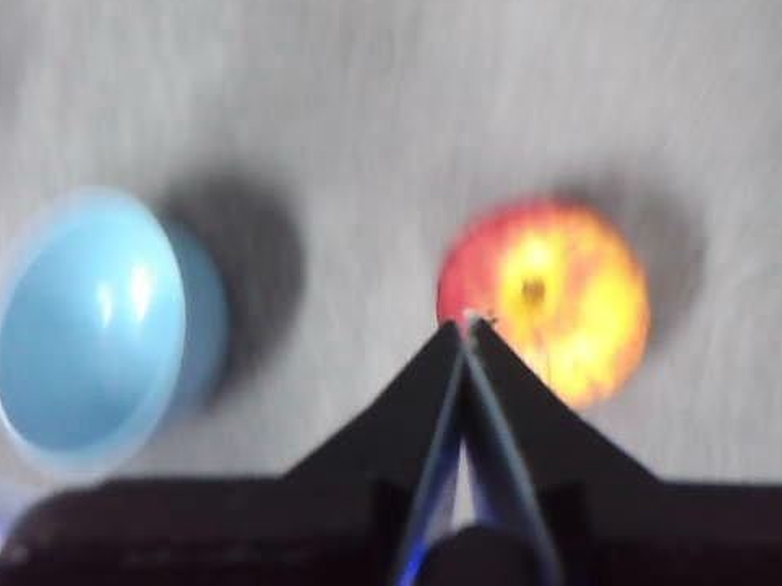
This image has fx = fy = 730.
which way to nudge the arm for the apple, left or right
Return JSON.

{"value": "right"}

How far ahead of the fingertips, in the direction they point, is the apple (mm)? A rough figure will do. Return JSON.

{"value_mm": 106}

